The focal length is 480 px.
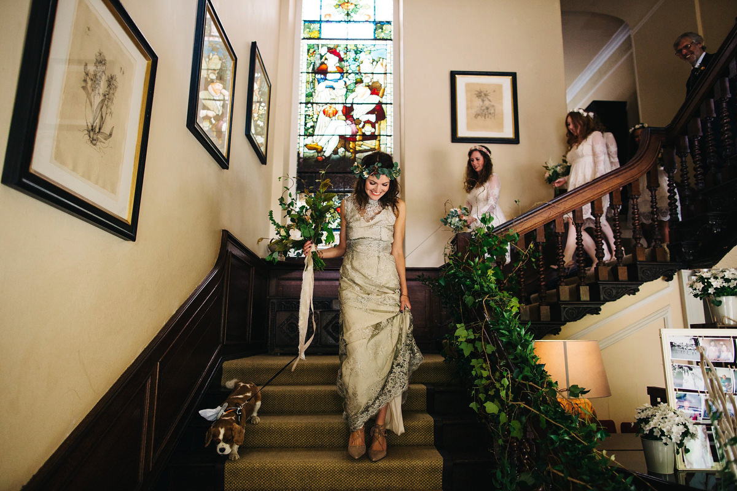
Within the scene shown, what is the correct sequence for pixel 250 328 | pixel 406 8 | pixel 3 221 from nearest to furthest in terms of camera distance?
pixel 3 221
pixel 250 328
pixel 406 8

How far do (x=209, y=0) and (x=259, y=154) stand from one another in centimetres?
161

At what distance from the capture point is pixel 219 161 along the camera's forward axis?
10.6ft

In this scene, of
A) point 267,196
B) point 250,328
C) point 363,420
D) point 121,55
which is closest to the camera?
point 121,55

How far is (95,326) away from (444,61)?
16.6ft

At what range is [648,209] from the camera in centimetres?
425

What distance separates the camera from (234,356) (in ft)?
11.3

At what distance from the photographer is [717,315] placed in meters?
2.90

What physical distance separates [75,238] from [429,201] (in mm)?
4148

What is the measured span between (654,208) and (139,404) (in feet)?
12.3

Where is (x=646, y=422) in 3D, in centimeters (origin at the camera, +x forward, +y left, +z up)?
(218, -127, -81)

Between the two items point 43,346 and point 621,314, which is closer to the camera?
point 43,346

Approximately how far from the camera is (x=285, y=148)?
5477 mm

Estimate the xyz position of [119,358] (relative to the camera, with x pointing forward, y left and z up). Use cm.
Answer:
(201, 105, -48)

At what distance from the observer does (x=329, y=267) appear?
4.75m

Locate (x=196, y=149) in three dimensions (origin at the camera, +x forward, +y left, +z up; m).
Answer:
(2.87, 1.03, 0.58)

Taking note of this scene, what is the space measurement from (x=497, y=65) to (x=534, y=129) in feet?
3.01

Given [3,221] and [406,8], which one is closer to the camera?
[3,221]

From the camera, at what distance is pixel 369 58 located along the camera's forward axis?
19.9 ft

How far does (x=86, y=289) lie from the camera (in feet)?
5.78

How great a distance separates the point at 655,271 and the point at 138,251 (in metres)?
3.56

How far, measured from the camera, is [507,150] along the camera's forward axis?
5.55 m

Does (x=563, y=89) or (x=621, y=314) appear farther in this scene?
(x=563, y=89)
